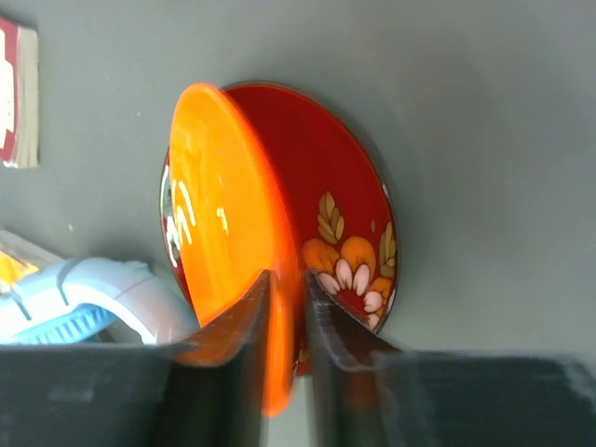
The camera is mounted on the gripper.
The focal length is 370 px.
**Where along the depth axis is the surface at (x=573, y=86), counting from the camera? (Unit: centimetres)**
The surface at (x=573, y=86) sits 12.4 centimetres from the camera.

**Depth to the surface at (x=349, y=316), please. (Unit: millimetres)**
In this image, the depth of the surface at (x=349, y=316) is roughly 96 millimetres.

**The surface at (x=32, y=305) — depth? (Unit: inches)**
Relative to the camera, the surface at (x=32, y=305) sits at a depth of 9.6 inches.

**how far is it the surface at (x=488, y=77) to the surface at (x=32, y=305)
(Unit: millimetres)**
The Euclidean distance from the surface at (x=488, y=77) to the surface at (x=32, y=305) measures 295 millimetres.

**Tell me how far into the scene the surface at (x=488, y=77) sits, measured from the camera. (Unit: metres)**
The camera is separated from the surface at (x=488, y=77) by 0.137 metres.

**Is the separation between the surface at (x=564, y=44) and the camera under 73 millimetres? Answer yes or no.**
No.

